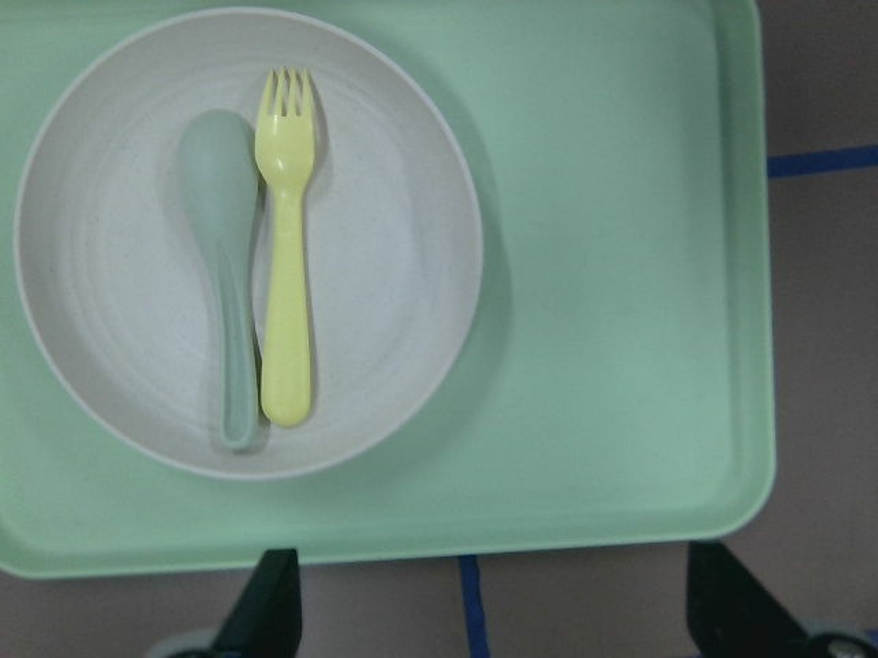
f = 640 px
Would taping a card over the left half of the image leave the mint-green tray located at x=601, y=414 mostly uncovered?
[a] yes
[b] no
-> a
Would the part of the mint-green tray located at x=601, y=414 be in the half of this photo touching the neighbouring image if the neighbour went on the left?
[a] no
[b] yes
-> a
